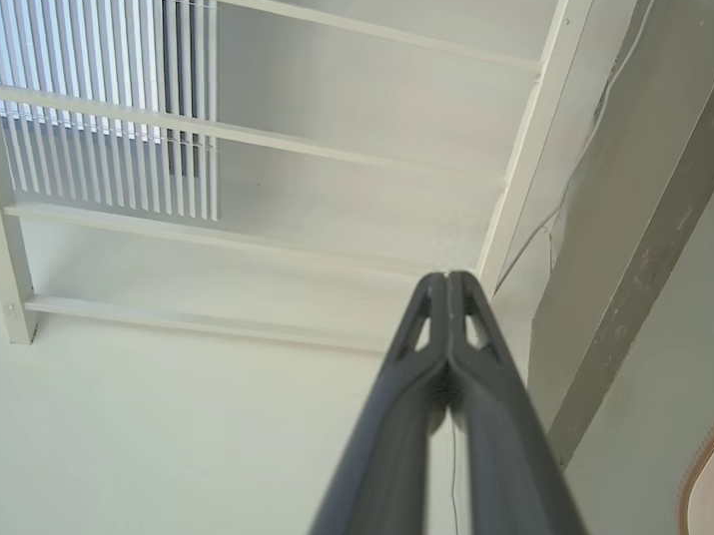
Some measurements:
Tell which is farther away: point (112, 13) or point (200, 284).
Options: point (112, 13) | point (200, 284)
Answer:
point (200, 284)
Work out which of point (602, 27) and point (261, 101) is closer to the camera.
Options: point (261, 101) | point (602, 27)
Answer:
point (602, 27)
Estimate how far point (614, 15) lies from point (602, 27) in the physical scene.
Options: 0.016 m | 0.028 m | 0.050 m
Answer:
0.028 m
